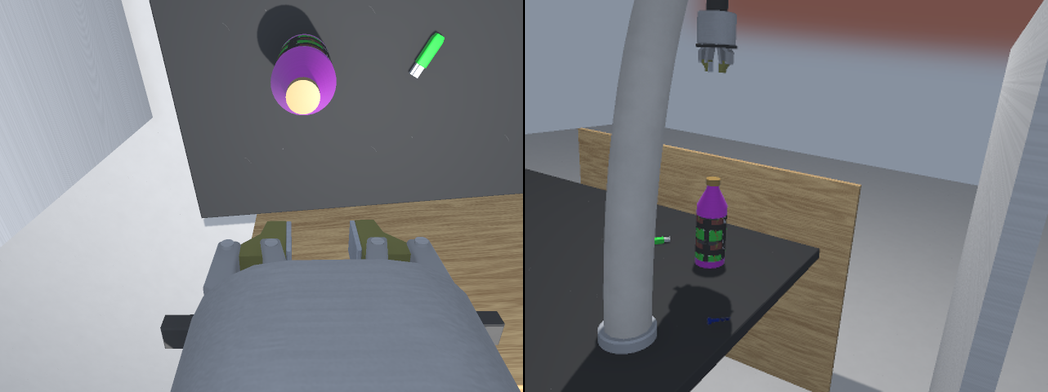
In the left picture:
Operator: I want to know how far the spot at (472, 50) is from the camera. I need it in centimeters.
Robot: 49.3
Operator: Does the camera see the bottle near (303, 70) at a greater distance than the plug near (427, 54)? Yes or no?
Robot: no
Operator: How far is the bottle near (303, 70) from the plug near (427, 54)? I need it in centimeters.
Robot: 21.5
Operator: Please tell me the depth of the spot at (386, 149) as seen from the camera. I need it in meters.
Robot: 0.565
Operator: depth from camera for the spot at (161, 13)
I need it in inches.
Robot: 20.3
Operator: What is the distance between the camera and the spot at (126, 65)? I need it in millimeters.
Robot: 1173
